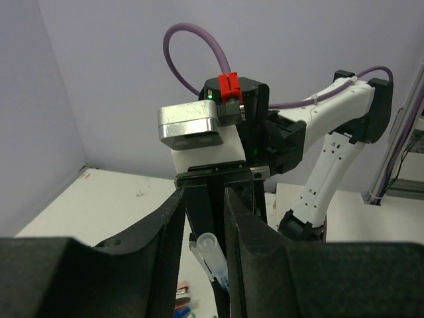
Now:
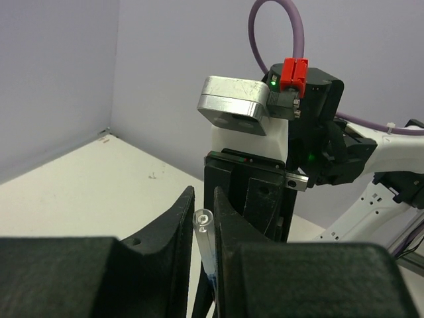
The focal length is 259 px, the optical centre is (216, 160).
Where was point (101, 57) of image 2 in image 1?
[53, 101]
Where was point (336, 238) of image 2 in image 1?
[314, 193]
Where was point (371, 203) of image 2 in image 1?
[332, 151]
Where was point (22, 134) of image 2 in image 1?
[4, 197]
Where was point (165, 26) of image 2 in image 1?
[101, 51]
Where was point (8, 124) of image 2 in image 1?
out of view
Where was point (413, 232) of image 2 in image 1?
[390, 162]
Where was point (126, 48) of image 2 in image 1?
[74, 84]
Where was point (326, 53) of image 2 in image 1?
[253, 28]
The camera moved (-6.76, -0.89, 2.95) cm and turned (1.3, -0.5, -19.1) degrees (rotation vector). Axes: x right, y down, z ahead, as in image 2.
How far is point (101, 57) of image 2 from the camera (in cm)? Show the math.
In image 1: (53, 101)
Lens distortion: small
Without the rotation = (53, 101) rotated by (-1.3, 0.5, 19.1) degrees = (84, 58)
Shift in x = 84 - 101 = -17 px
Pixels from centre = 84 - 216 = -132 px
Depth = (focal length · move right - pixels from centre · move ahead) / shift = (259 · (-6.76) - (-132) · 2.95) / (-17) = (-1750.84 - (-389.4)) / (-17) = -1361.44 / (-17) = 80.1 cm
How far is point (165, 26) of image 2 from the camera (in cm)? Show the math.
In image 1: (101, 51)
Lens distortion: small
Without the rotation = (101, 51) rotated by (-1.3, 0.5, 19.1) degrees = (145, 27)
Shift in x = 145 - 165 = -20 px
Pixels from centre = 145 - 216 = -71 px
Depth = (focal length · move right - pixels from centre · move ahead) / shift = (259 · (-6.76) - (-71) · 2.95) / (-20) = (-1750.84 - (-209.45)) / (-20) = -1541.39 / (-20) = 77.1 cm
